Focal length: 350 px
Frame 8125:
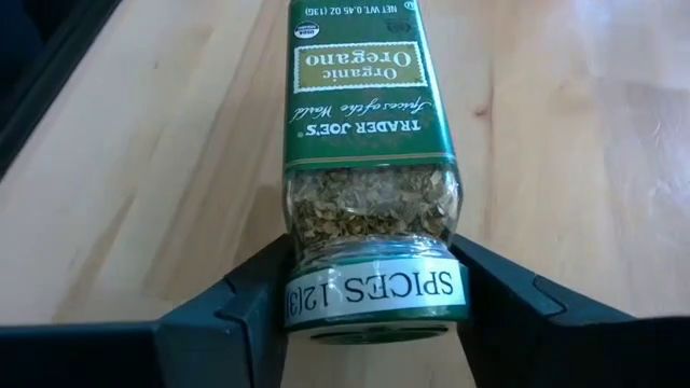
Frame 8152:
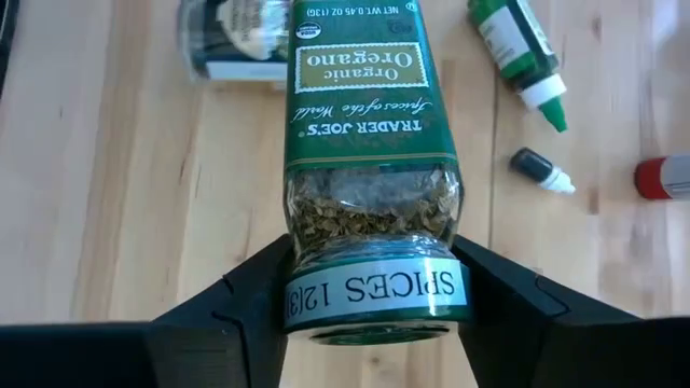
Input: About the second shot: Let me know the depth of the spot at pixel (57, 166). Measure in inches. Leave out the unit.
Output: 9.6
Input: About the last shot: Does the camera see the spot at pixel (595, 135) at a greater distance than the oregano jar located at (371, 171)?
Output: yep
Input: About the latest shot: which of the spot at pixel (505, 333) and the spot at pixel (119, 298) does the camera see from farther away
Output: spot at pixel (119, 298)
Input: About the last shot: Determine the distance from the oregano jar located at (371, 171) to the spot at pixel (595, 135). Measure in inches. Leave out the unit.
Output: 10.9
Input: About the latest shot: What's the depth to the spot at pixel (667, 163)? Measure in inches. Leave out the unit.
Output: 9.8
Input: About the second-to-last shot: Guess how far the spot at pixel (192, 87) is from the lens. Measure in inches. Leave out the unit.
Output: 6.1
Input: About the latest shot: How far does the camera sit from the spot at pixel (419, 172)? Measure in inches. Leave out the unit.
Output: 3.1
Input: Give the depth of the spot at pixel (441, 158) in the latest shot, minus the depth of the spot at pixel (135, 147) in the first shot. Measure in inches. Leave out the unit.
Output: -2.4
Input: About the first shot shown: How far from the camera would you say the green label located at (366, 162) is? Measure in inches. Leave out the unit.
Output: 3.0
